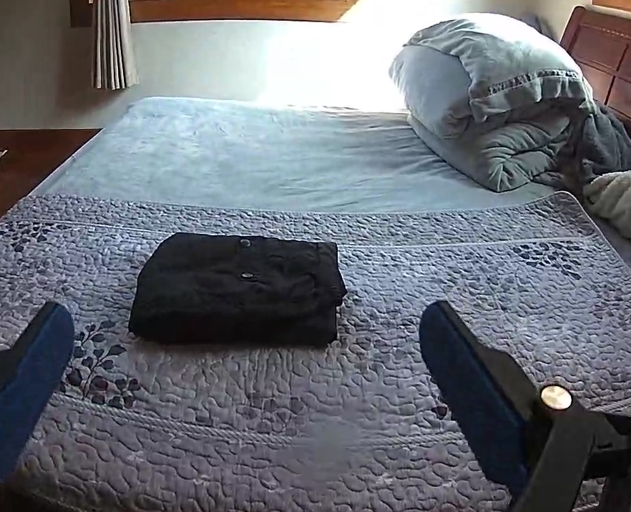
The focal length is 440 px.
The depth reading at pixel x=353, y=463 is 50 centimetres.
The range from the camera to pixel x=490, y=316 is 75 centimetres.
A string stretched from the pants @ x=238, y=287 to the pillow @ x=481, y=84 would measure 92 centimetres.
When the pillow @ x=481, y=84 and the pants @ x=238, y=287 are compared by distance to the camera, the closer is the pants.
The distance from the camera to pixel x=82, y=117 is 224 centimetres.
